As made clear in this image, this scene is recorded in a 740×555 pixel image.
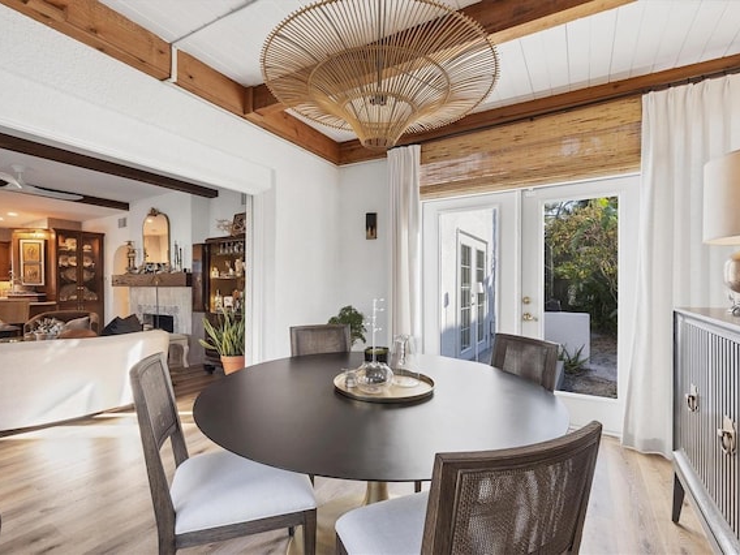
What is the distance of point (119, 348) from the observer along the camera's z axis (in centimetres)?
348

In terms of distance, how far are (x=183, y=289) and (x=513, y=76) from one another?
5079 mm

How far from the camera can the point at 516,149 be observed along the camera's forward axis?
10.3 ft

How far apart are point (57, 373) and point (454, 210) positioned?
142 inches

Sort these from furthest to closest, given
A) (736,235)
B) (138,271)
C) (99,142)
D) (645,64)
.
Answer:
(138,271) → (645,64) → (99,142) → (736,235)

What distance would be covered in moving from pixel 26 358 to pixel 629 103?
15.8ft

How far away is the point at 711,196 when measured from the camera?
1582mm

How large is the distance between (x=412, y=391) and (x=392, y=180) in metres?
2.53

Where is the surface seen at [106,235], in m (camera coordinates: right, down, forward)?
(-4.98, -0.80, 7.37)

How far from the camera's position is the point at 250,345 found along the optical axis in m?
3.44

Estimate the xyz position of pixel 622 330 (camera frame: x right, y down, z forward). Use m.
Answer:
(1.86, 0.39, 2.92)

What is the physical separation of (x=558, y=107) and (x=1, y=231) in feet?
33.4

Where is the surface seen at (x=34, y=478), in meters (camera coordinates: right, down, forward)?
(-2.01, 1.20, 2.33)

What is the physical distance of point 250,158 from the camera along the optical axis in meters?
3.17

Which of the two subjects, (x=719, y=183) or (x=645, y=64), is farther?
(x=645, y=64)

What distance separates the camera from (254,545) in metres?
1.75

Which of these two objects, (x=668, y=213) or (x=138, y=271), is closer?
(x=668, y=213)

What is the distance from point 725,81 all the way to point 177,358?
595 cm

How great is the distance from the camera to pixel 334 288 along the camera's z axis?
4.15m

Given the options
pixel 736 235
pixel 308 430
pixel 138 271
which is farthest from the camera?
pixel 138 271

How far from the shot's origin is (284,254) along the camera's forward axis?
351 cm

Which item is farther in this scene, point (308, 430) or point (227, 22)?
point (227, 22)

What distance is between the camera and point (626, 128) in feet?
9.06
